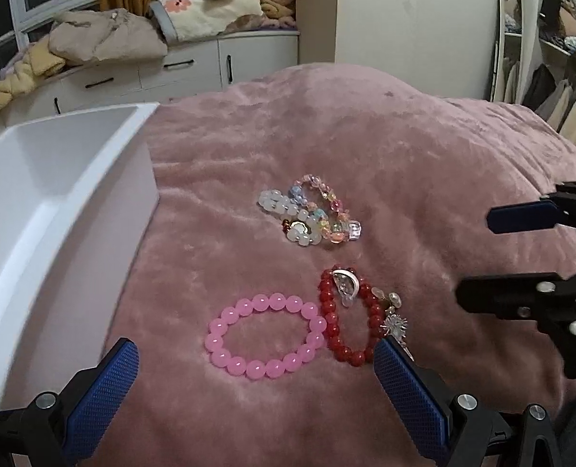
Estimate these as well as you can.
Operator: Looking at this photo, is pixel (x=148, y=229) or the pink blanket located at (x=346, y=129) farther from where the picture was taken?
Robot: Of pixel (x=148, y=229) and the pink blanket located at (x=346, y=129), the one farther from the camera is the pink blanket located at (x=346, y=129).
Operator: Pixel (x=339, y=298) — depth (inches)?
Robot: The z-distance from the camera to pixel (x=339, y=298) is 8.2 in.
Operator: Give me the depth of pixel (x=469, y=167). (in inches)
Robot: Pixel (x=469, y=167) sits 10.5 in from the camera.
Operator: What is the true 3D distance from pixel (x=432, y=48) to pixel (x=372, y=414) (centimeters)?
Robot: The actual distance between pixel (x=432, y=48) and pixel (x=372, y=414) is close to 151.5 cm.
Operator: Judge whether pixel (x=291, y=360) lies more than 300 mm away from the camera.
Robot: no
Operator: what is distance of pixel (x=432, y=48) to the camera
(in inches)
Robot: The z-distance from the camera to pixel (x=432, y=48) is 42.2 in.
